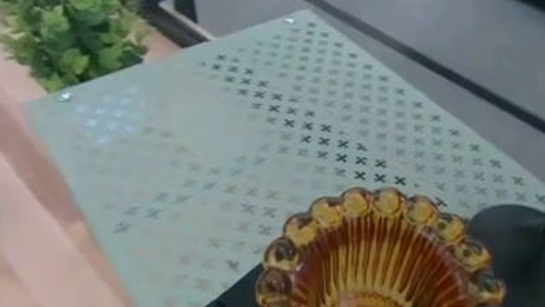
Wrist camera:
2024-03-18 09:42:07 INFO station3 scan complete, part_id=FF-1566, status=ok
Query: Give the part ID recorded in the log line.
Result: The part ID is FF-1566.
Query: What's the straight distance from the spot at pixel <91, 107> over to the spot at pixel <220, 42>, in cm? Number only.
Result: 10.1
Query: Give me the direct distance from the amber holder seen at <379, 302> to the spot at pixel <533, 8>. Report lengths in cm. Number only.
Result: 276.0
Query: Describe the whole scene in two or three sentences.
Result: A pale green panel printed with rows of small x-shaped marks fills much of the view, with round metal fasteners near two of its corners. An amber glass dish with a scalloped, beaded rim sits in the foreground beside some dark shapes. Leafy greenery is visible at the upper left, next to a pinkish surface.
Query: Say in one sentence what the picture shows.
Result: The picture shows an amber glass dish with a beaded rim in front of a pale panel patterned with small x marks, with green leaves in the corner.
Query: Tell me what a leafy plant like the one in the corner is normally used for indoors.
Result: It is normally used as decoration.
